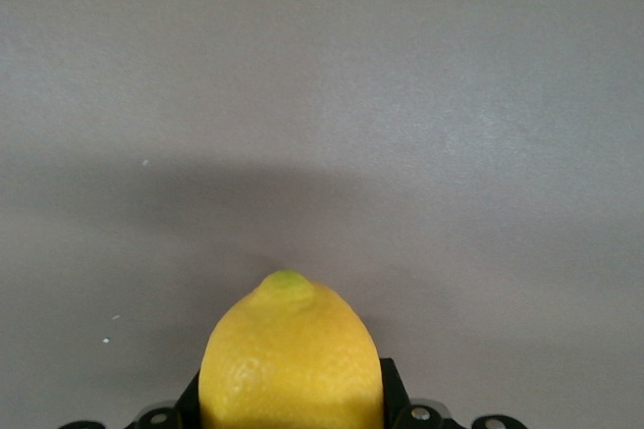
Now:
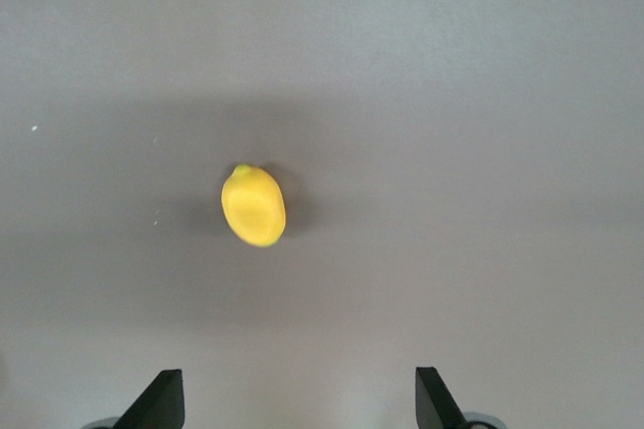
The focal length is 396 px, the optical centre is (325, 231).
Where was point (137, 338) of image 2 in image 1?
out of view
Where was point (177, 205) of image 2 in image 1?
[151, 313]
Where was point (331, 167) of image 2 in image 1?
[509, 282]
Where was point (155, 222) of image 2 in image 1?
[93, 343]
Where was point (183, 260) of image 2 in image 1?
out of view
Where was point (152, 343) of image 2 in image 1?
out of view
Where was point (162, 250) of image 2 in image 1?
[96, 404]
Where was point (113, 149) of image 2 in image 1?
[35, 172]
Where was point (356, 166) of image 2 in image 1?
[561, 287]
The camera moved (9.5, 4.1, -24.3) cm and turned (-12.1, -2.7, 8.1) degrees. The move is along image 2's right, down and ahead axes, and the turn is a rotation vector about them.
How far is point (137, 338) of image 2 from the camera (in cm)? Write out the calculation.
In image 1: out of view, so can't triangulate
Estimated depth ≈ 53.5 cm
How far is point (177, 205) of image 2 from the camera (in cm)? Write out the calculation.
In image 1: (151, 313)
Lens distortion: small
Corrected for the turn = (151, 313) rotated by (12.1, 2.7, -8.1) degrees = (184, 249)
Disparity in y = 249 − 205 = 44 px
Pixels from centre = 249 − 231 = 18 px
Depth = (focal length × move down − pixels from centre × move ahead) / disparity = (396 × 4.1 − 18 × (-24.3)) / 44 = (1623.6 − (-437.4)) / 44 = 2061 / 44 = 46.8 cm
